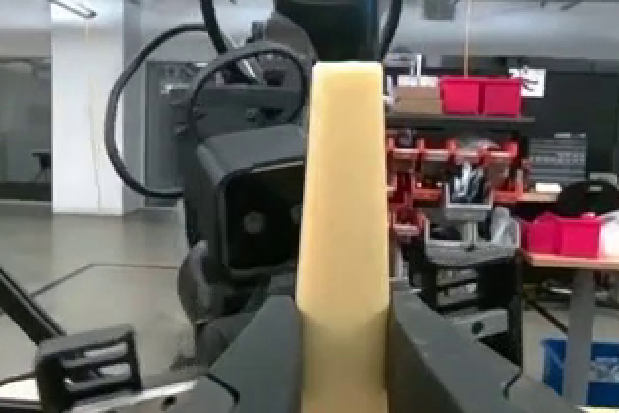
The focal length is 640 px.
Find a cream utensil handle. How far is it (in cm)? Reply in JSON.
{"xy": [344, 248], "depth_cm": 10.2}
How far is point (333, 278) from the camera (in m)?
0.10
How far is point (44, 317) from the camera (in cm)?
58.4
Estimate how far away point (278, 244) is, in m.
0.25
